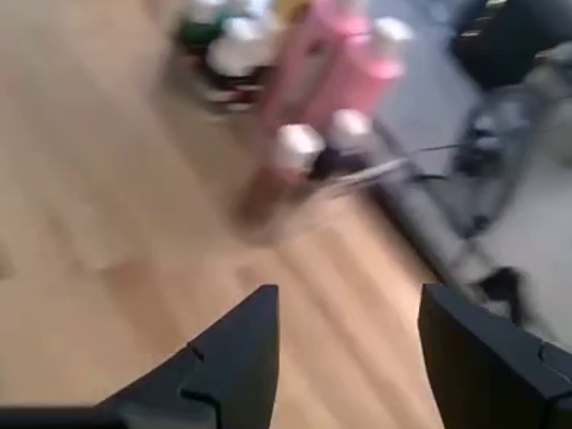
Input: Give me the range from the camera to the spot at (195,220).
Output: 0.392 m
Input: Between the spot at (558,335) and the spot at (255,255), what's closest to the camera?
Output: The spot at (255,255)
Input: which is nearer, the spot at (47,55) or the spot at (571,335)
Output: The spot at (47,55)
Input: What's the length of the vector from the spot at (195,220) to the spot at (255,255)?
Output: 0.057 m
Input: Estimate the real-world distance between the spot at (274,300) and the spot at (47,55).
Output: 0.414 m
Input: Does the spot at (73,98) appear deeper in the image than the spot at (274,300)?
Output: Yes
